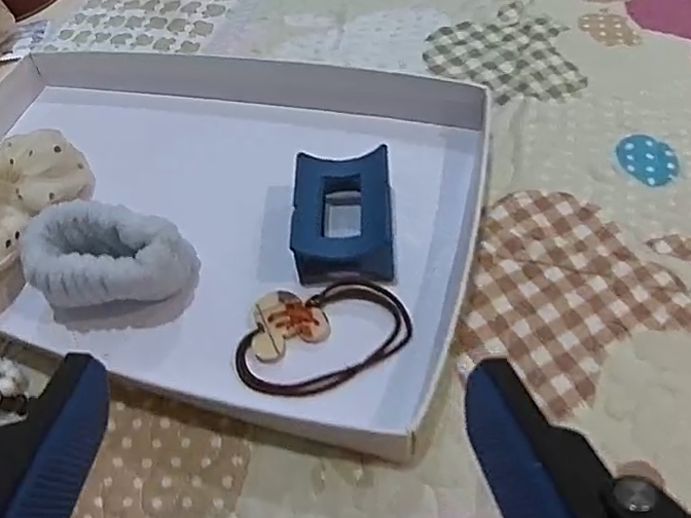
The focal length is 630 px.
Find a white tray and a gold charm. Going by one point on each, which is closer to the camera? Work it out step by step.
White tray: at (197, 141), depth ~ 39.0 cm
Gold charm: at (284, 317), depth ~ 29.0 cm
Depths: 29.0 < 39.0
Answer: gold charm
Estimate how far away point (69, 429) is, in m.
0.101
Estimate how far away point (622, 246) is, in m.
0.290
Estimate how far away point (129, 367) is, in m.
0.292
